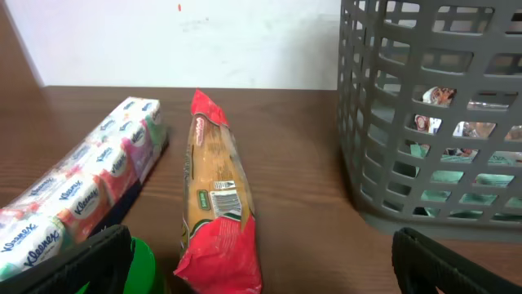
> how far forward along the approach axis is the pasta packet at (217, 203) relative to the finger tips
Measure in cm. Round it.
Close to 13 cm.
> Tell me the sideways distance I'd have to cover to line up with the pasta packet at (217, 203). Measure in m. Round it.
Estimate: 0.04 m left.
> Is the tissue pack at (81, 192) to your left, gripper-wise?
Yes.
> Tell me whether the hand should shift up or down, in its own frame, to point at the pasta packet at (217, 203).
It's down.
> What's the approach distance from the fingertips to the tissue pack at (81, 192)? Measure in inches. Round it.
Roughly 5 in.
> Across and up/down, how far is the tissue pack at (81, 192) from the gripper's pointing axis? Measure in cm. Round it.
It's 17 cm left and 7 cm down.
